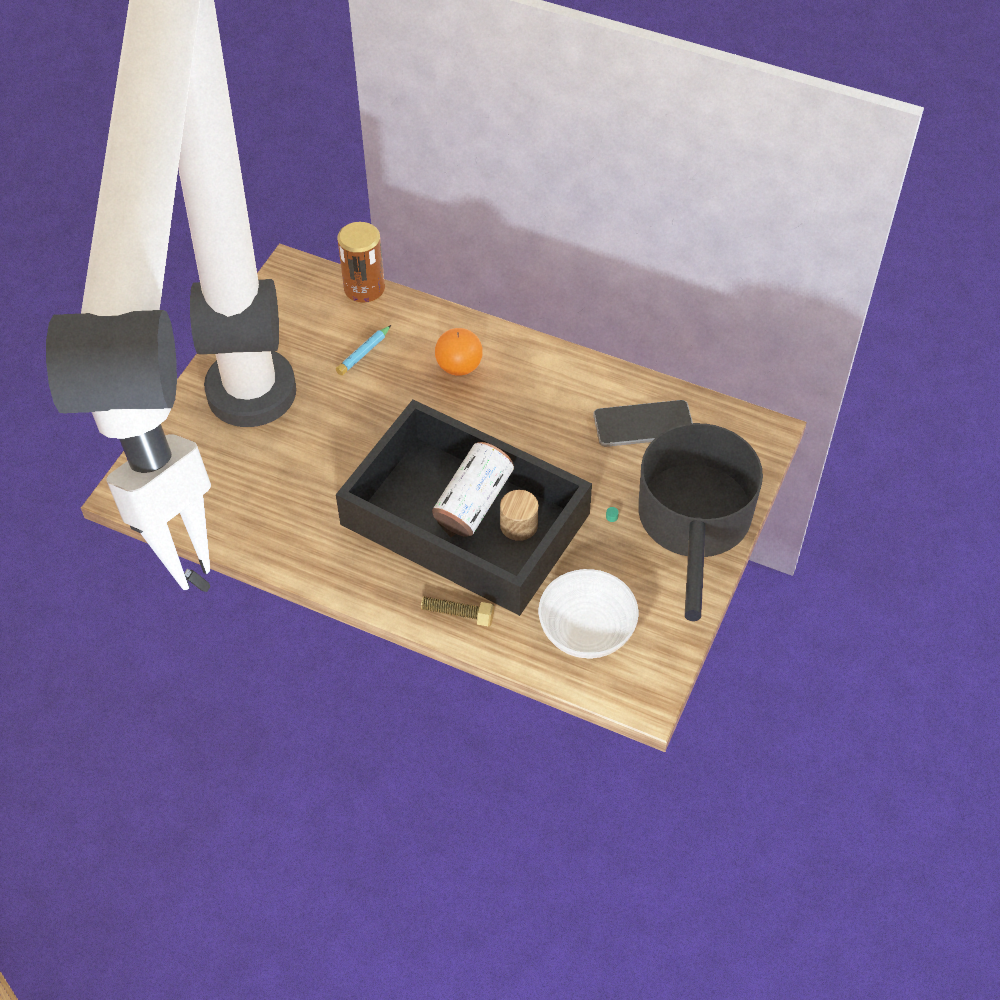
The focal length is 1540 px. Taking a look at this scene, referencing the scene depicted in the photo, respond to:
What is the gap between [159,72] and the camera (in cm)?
170.9

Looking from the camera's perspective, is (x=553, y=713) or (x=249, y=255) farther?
(x=553, y=713)

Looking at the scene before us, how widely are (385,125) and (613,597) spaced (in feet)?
3.39

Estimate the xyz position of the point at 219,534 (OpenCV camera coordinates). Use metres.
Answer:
(-0.403, 0.050, 2.206)

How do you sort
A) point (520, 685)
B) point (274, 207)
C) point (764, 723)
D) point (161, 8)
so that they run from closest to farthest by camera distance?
point (161, 8), point (520, 685), point (764, 723), point (274, 207)

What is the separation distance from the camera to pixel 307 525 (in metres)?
2.21

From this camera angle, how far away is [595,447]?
90.27 inches

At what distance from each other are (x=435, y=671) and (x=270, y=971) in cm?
66.2

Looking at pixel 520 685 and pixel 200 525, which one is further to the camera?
pixel 520 685

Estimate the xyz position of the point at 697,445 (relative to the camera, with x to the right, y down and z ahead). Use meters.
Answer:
(0.287, -0.079, 2.233)

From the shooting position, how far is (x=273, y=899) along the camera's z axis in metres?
2.79

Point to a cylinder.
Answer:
[519, 515]

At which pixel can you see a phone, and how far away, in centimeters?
(639, 421), 231.1 centimeters

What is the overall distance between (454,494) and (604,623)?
0.893 ft

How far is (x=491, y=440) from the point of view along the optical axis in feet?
7.24

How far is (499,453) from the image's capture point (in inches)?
84.34

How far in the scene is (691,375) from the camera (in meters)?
2.84

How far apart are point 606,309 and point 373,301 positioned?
0.52 metres

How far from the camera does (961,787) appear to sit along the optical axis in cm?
291.2
